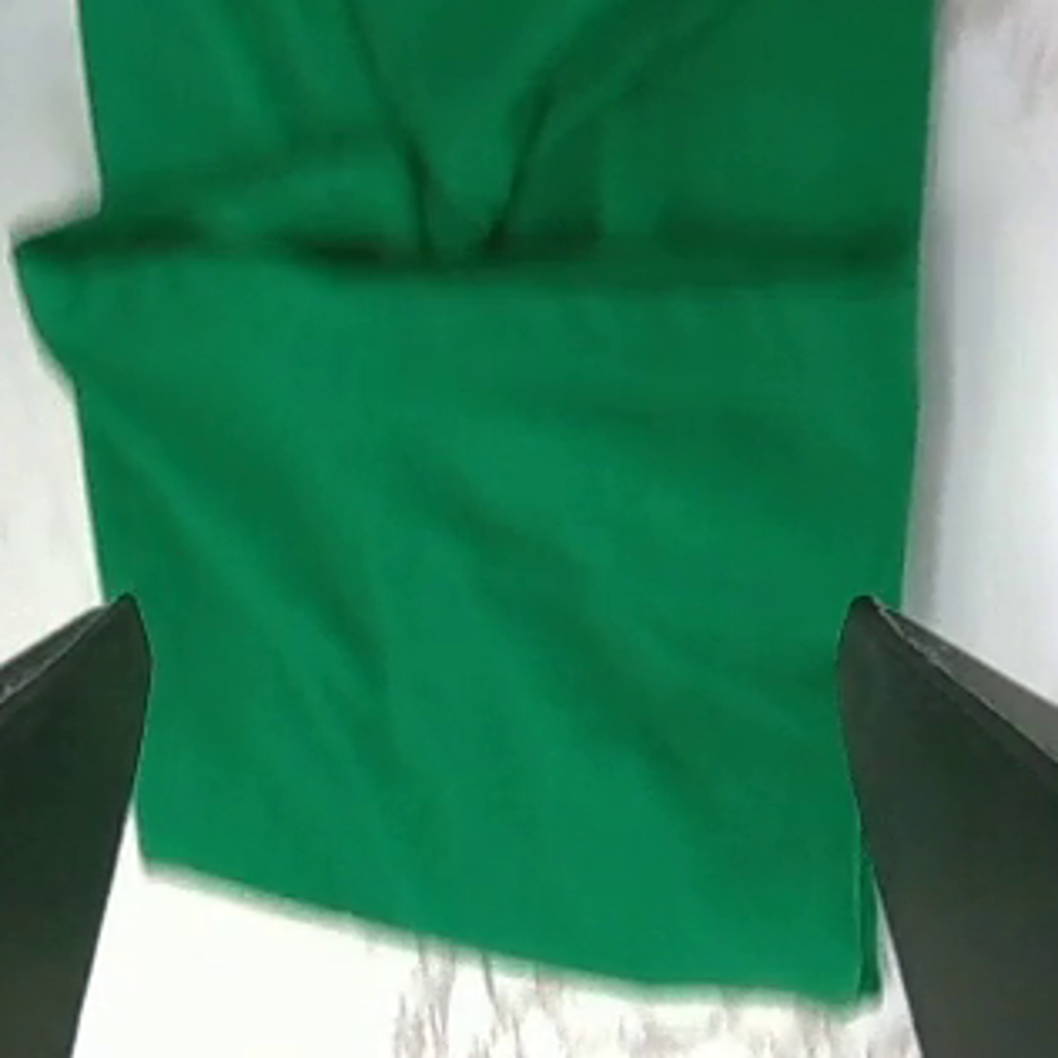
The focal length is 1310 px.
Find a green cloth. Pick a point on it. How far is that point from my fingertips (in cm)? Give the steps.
Where the fingertips would meet: at (489, 642), depth ~ 14.9 cm
Green cloth: at (480, 313), depth ~ 29.5 cm
Forward = object depth - fingertip depth = 29.5 - 14.9 = 14.6 cm
Right of the fingertips ~ -0.4 cm
Down from the fingertips ~ -5.3 cm
Distance = sqrt(forward**2 + right**2 + down**2) = sqrt(14.6**2 + (-0.4)**2 + (-5.3)**2) = 15.5 cm
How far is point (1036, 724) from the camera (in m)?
0.106
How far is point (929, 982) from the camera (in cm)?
12.1
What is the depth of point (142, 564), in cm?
34.8
